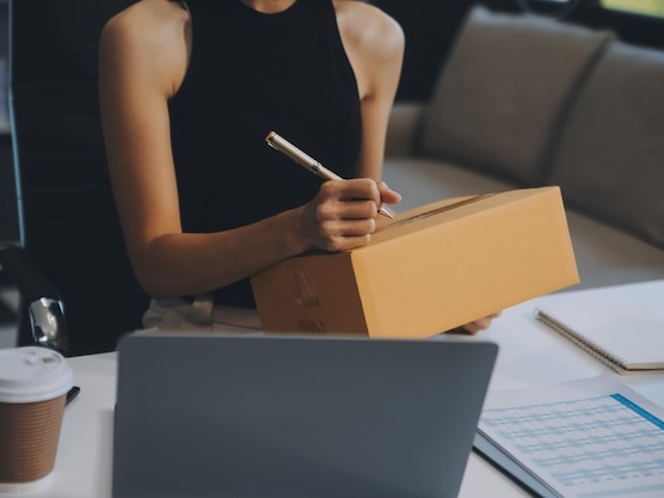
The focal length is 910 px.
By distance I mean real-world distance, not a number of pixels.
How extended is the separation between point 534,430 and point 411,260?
0.75ft

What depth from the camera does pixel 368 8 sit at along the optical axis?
159 centimetres

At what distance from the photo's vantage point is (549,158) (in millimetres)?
2819

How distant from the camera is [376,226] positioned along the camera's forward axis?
116 centimetres

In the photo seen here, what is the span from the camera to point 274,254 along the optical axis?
114cm

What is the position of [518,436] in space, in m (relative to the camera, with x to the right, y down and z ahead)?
(0.20, 0.20, 0.98)

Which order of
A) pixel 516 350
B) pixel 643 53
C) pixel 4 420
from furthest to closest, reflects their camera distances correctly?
pixel 643 53 → pixel 516 350 → pixel 4 420

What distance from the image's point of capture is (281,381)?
743mm

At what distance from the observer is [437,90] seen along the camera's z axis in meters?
3.29

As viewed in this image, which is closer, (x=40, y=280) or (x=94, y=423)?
(x=94, y=423)

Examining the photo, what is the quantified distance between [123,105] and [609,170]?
5.17 feet

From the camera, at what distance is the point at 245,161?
4.74 feet

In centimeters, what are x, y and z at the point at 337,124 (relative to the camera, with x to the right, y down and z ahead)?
(1, -21, 151)

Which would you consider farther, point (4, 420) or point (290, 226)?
point (290, 226)

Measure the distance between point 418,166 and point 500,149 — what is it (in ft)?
1.05

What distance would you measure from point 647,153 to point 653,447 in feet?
5.16

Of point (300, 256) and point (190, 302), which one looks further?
point (190, 302)

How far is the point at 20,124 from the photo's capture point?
1.57 metres

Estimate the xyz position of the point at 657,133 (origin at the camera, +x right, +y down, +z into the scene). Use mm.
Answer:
(856, -305, 2391)

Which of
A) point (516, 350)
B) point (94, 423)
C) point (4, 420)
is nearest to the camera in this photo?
point (4, 420)

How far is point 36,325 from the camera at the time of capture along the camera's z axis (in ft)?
4.19

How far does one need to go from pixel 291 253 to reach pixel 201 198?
401 mm

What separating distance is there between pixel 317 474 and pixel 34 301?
652 millimetres
